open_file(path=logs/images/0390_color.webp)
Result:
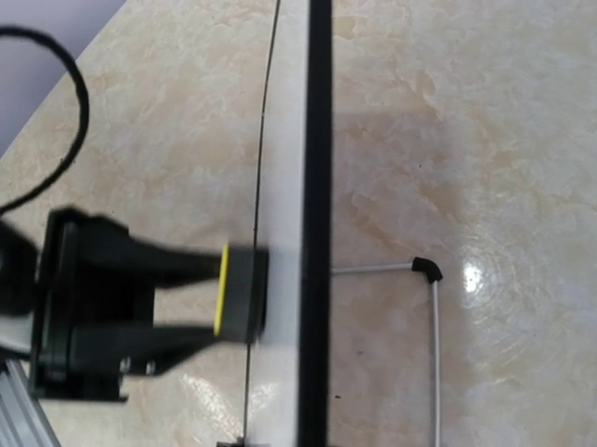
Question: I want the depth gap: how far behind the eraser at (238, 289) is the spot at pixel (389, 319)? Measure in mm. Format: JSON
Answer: {"estimate_mm": 157}

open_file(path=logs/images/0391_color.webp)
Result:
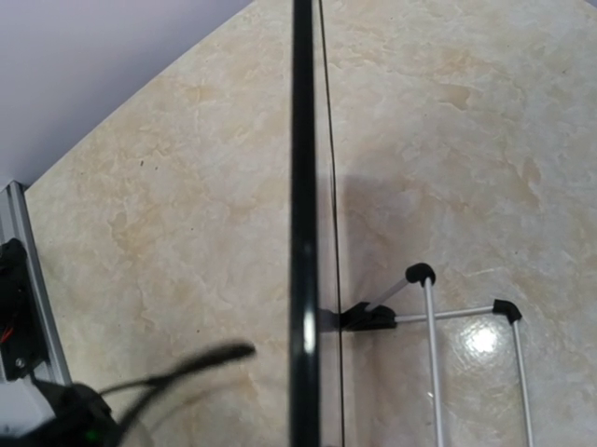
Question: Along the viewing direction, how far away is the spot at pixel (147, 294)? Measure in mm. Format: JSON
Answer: {"estimate_mm": 494}

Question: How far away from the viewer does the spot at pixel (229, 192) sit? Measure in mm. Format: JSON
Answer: {"estimate_mm": 506}

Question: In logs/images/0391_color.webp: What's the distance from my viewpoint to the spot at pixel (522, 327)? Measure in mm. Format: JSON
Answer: {"estimate_mm": 348}

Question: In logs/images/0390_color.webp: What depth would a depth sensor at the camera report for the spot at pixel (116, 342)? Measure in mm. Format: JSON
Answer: {"estimate_mm": 203}

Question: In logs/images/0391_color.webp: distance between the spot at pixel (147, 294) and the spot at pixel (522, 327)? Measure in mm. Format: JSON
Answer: {"estimate_mm": 366}

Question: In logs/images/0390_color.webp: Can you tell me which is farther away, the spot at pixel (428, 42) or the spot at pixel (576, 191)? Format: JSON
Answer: {"estimate": "spot at pixel (428, 42)"}

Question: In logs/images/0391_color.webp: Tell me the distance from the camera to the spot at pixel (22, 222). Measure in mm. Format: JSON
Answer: {"estimate_mm": 628}

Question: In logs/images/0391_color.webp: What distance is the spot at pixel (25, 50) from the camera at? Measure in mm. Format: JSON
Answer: {"estimate_mm": 558}

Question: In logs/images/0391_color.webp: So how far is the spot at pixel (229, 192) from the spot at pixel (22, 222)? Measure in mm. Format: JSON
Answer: {"estimate_mm": 346}

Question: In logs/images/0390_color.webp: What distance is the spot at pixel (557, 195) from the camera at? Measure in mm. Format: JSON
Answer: {"estimate_mm": 328}

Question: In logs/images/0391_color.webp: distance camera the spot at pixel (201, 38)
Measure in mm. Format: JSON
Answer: {"estimate_mm": 692}

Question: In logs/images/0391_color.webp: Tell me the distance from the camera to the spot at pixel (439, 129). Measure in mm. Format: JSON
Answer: {"estimate_mm": 444}

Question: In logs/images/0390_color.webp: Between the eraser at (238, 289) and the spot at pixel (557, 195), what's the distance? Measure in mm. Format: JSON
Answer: {"estimate_mm": 262}

